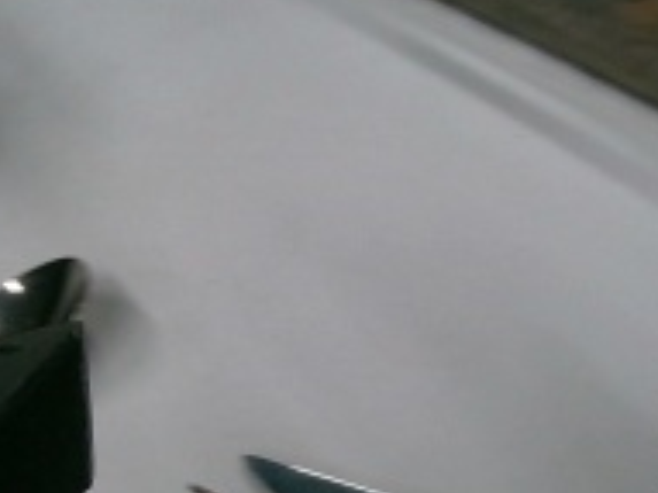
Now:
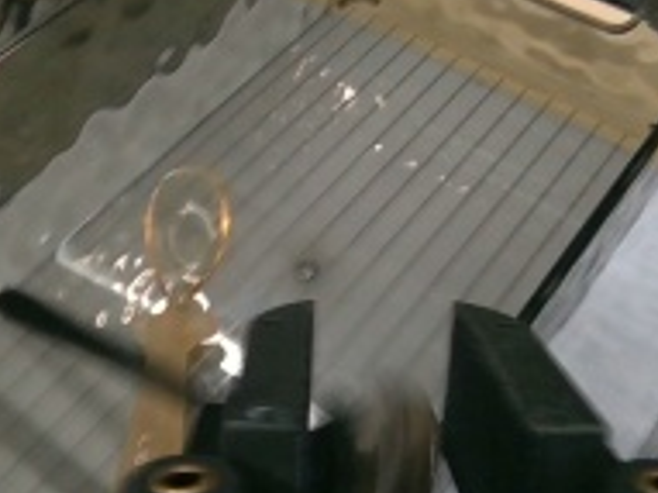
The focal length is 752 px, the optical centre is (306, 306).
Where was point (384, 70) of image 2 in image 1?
out of view
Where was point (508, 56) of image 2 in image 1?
out of view
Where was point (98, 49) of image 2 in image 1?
out of view
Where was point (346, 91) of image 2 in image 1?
out of view
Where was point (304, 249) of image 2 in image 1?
out of view
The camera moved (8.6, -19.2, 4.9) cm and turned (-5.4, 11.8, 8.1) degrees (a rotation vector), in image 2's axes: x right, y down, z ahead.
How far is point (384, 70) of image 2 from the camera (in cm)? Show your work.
Same point in image 1: out of view, so can't triangulate
Depth by eye ≈ 29.2 cm
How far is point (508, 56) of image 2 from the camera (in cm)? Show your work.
Same point in image 1: out of view, so can't triangulate
Depth by eye ≈ 28.4 cm
